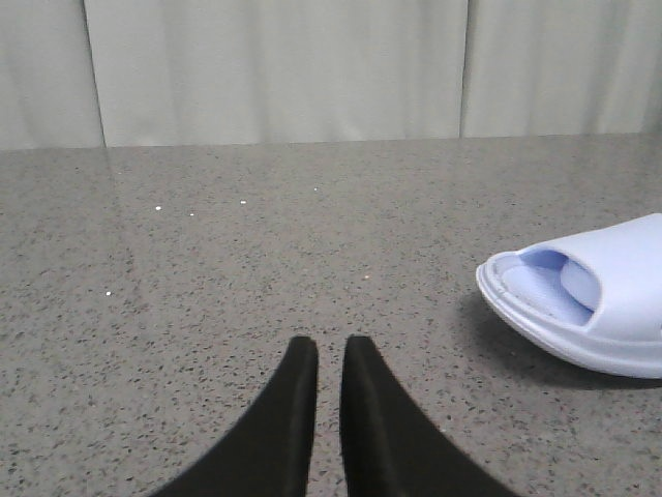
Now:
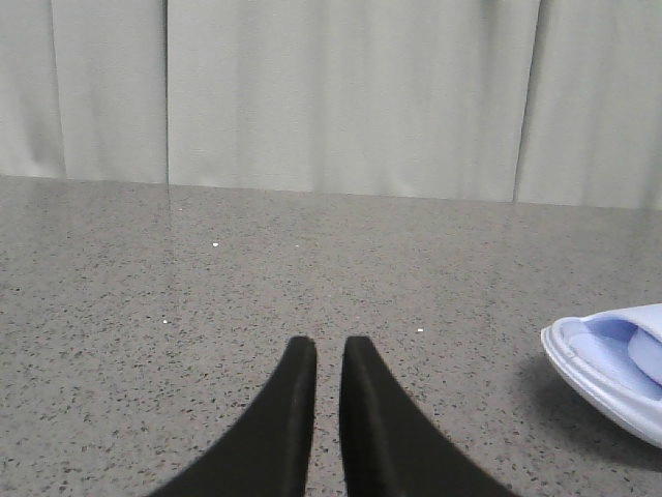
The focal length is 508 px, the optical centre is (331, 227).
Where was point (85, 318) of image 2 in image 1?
[24, 297]
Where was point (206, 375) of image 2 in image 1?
[153, 343]
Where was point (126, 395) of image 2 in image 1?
[71, 371]
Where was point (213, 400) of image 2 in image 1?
[161, 367]
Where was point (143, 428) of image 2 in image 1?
[90, 402]
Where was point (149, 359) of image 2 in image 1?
[93, 333]
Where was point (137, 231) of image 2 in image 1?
[74, 200]
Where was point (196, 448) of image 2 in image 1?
[145, 417]
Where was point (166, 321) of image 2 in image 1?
[108, 293]
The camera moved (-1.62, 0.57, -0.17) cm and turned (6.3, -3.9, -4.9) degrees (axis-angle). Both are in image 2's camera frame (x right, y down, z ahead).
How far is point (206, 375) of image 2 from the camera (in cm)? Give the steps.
Match in image 1: (153, 343)
Lens distortion: small
With the camera's turn undone = (153, 343) rotated by (-6.3, 3.9, 4.9) degrees = (175, 386)
Parallax in x = 175 - 206 = -31 px
Pixels from centre = 175 - 331 = -156 px
Depth = (focal length * move right - pixels from centre * move ahead) / parallax = (508 * (-1.62) - (-156) * (-0.17)) / (-31) = (-822.96 - 26.52) / (-31) = -849.48 / (-31) = 27.4 cm
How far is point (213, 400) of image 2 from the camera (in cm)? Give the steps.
Match in image 1: (161, 367)
Lens distortion: small
With the camera's turn undone = (161, 367) rotated by (-6.3, 3.9, 4.9) degrees = (180, 411)
Parallax in x = 180 - 213 = -33 px
Pixels from centre = 180 - 331 = -151 px
Depth = (focal length * move right - pixels from centre * move ahead) / parallax = (508 * (-1.62) - (-151) * (-0.17)) / (-33) = (-822.96 - 25.67) / (-33) = -848.63 / (-33) = 25.7 cm
